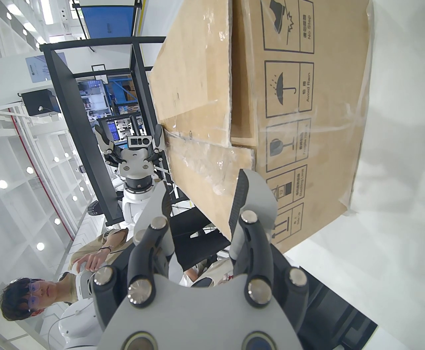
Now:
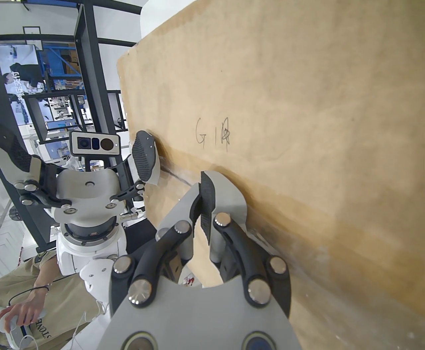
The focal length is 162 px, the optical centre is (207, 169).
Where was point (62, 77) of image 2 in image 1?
[124, 103]
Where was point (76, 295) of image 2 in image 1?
hidden
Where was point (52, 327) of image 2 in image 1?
hidden
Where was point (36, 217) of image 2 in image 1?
[108, 199]
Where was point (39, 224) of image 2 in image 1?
[109, 204]
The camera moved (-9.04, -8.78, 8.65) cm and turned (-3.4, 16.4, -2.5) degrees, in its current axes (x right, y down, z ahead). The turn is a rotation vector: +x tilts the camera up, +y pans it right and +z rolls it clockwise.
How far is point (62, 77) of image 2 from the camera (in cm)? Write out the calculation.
Same point in image 1: (124, 103)
Lens distortion: too large to triangulate
Depth by eye ≈ 186.1 cm
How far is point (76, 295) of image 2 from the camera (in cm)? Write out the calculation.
Same point in image 1: hidden, so can't triangulate
Depth by eye ≈ 59.5 cm
